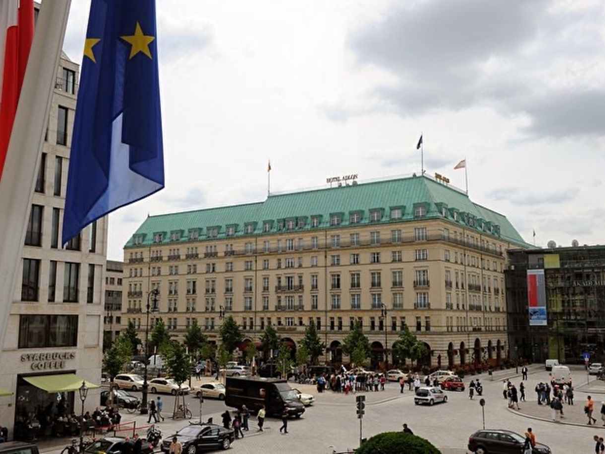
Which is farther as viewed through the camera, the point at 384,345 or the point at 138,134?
the point at 384,345

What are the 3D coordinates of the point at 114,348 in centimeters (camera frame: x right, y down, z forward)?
(-1473, 951, 4762)

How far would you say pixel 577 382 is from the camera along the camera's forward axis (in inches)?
2574

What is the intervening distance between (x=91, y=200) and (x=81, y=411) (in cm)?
2909

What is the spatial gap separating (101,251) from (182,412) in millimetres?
11888

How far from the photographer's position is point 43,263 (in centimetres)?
3475

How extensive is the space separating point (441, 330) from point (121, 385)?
3880cm

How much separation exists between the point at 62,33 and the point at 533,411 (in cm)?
4403

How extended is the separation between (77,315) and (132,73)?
30934 mm

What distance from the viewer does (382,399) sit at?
50002mm

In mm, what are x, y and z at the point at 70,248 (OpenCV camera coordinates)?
(-13889, 1281, 36339)

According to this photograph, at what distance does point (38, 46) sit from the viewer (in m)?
7.25

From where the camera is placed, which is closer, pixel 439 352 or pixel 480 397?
pixel 480 397

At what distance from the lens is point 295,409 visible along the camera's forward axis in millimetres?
39406

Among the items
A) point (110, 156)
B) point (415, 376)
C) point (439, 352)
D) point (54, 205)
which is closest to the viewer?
point (110, 156)

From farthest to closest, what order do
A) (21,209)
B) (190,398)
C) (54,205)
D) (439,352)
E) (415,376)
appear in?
1. (439,352)
2. (415,376)
3. (190,398)
4. (54,205)
5. (21,209)

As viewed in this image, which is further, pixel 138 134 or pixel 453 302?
pixel 453 302

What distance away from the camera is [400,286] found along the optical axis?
7925cm

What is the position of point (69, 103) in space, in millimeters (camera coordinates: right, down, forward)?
(-14218, -7534, 37121)

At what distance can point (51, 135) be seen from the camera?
118 ft

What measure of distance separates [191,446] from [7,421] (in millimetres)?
10565

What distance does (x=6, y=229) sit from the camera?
7.03m

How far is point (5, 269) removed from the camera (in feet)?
23.1
